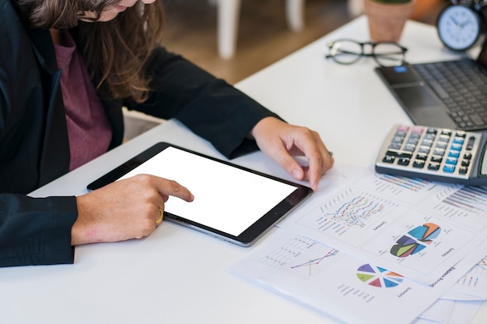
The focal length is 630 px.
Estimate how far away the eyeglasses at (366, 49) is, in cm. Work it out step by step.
Edge pixels: (328, 50), (405, 54)
True span ≈ 17.8 cm
Apparent span = sqrt((405 - 328)^2 + (54 - 50)^2) = 77 px
Depth = focal length * true span / apparent span = 630 * 17.8 / 77 = 145.6 cm
